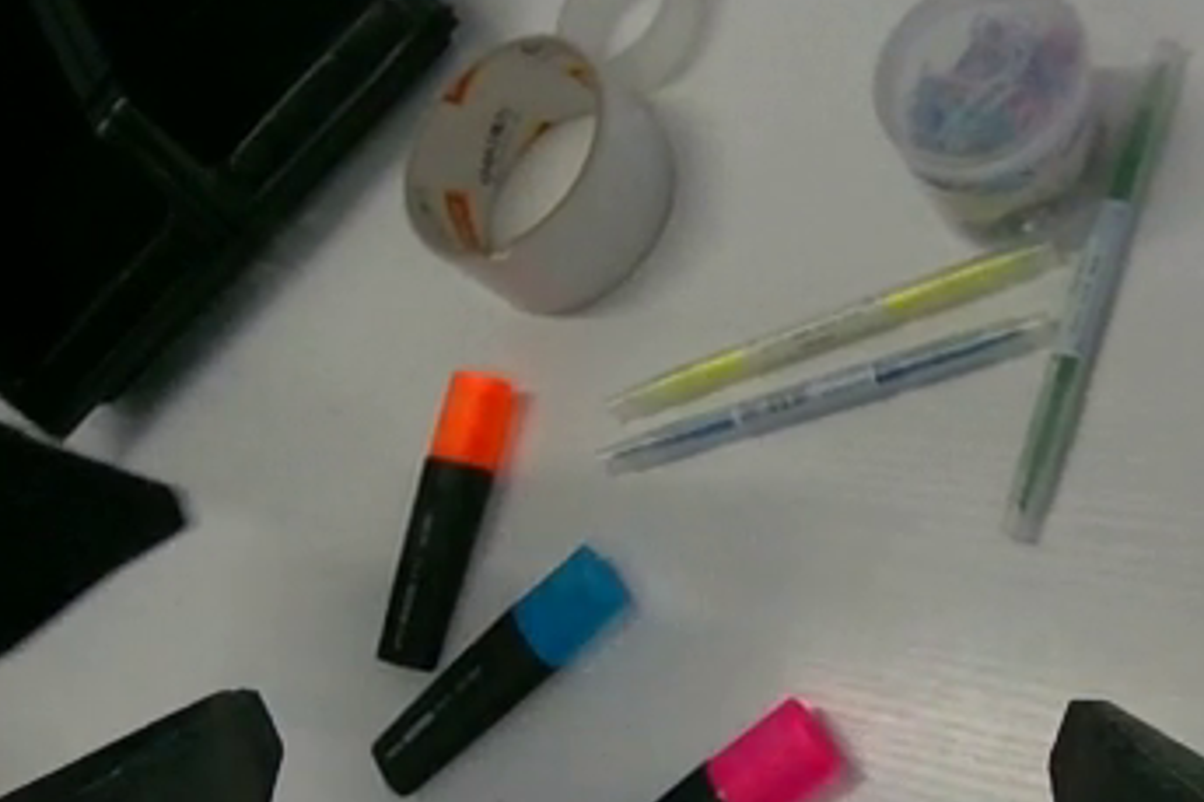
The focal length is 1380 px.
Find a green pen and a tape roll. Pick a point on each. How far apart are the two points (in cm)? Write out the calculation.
Green pen: pixel (1055, 418), depth ≈ 38.4 cm
Tape roll: pixel (544, 85), depth ≈ 48.9 cm
Offset across the image ≈ 20.2 cm
Depth offset = 48.9 - 38.4 = 10.5 cm
Straight-line distance = √(offset across the image² + depth offset²) = √(20.2² + 10.5²) = 22.8 cm
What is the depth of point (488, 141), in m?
0.50
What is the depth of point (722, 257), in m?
0.46
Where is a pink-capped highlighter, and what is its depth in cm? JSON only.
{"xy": [754, 789], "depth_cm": 38.7}
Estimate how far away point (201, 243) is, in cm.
53.8
